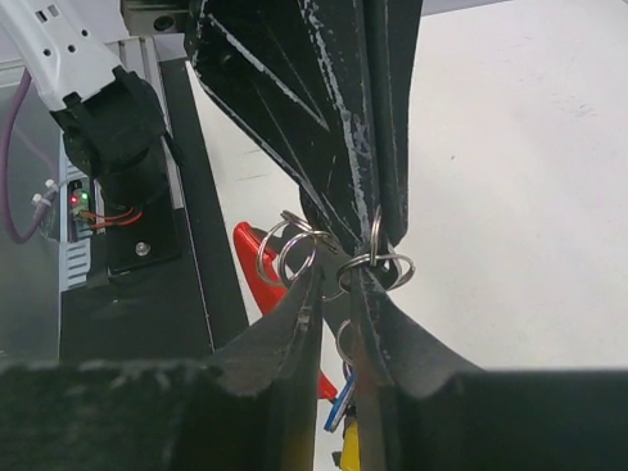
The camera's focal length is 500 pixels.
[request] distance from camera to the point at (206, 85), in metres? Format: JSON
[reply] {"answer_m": 0.155}
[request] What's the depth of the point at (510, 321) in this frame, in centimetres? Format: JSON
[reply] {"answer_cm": 45.2}
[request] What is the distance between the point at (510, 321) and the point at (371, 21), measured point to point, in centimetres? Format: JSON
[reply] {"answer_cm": 39.0}
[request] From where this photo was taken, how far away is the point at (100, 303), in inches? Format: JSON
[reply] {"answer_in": 18.9}
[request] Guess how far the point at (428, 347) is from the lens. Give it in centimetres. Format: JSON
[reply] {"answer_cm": 8.7}
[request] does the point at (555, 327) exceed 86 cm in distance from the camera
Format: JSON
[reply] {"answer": false}
